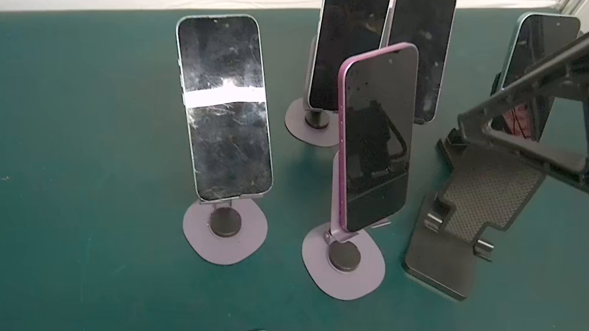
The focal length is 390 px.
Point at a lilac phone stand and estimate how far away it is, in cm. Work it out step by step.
Location: (223, 227)
Edges: (185, 235), (267, 229)
Span in pixels = √((267 − 185)² + (235 − 229)²) = 82 px
True span ≈ 8.4 cm
Depth = focal length × true span ÷ span in pixels = 390 × 8.4 ÷ 82 = 40.0 cm
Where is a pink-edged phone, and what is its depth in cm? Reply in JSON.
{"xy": [375, 74], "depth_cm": 28.8}
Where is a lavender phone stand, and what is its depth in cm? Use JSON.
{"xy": [312, 125], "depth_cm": 50.9}
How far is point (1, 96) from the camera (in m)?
0.475
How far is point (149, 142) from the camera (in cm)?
46.2
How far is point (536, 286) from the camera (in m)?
0.415
